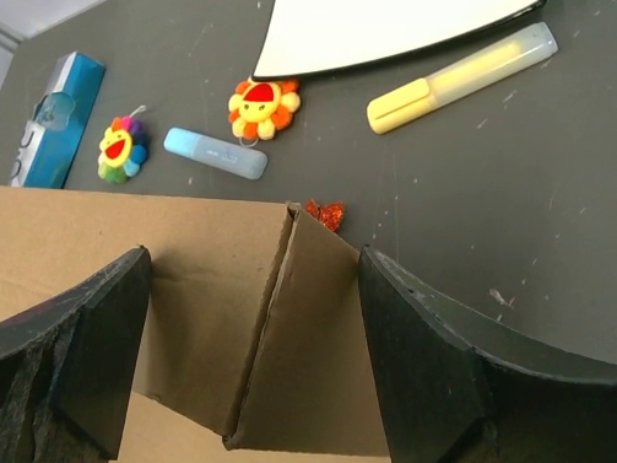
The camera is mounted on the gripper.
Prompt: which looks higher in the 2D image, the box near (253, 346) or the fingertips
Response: the fingertips

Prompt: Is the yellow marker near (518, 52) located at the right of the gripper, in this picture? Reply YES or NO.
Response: YES

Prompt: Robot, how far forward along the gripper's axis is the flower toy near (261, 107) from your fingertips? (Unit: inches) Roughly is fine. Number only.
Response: 9

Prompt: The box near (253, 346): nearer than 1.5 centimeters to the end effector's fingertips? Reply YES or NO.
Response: NO

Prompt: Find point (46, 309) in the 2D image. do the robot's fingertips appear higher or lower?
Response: higher

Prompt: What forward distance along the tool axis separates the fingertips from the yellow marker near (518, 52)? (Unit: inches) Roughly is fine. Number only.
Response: 7

